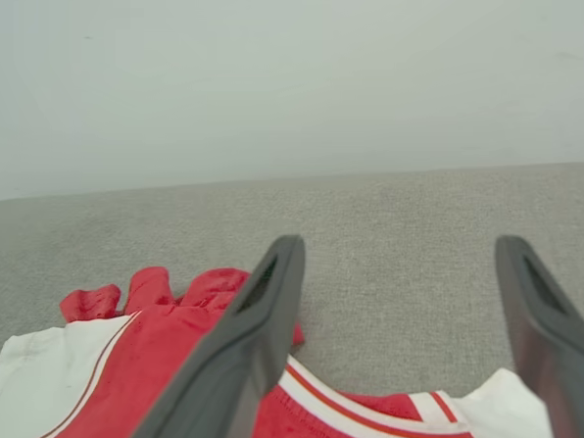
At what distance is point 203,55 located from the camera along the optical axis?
705 mm

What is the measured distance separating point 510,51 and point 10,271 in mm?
604

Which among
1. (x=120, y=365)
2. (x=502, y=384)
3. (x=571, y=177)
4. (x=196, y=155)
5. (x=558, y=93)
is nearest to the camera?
(x=502, y=384)

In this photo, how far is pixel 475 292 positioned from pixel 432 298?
0.100ft

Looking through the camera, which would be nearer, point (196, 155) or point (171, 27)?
point (171, 27)

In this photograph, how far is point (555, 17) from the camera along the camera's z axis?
540mm

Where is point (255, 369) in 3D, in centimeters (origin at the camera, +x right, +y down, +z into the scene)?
(-0.6, 2.5, 8.2)

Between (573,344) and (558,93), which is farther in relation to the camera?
(558,93)

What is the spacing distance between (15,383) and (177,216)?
213 mm

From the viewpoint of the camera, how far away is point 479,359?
10.63 inches

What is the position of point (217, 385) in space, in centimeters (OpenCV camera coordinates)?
(-1.1, 2.5, 7.6)

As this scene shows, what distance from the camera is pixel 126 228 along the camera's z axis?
0.520 meters

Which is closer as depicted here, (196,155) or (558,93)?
(558,93)

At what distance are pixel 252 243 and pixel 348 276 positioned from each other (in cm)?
10.8

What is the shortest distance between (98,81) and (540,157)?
0.662 metres

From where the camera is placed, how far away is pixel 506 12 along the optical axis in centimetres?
55.6

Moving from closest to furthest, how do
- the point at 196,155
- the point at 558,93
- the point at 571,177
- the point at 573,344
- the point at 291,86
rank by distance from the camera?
the point at 573,344, the point at 571,177, the point at 558,93, the point at 291,86, the point at 196,155

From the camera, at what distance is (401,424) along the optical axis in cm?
22.4

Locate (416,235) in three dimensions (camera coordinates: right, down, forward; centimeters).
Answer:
(10.3, 1.3, 38.9)

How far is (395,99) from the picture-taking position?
656 millimetres

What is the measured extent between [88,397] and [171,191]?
0.338 m

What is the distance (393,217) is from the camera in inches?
16.66

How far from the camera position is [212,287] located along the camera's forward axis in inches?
12.99
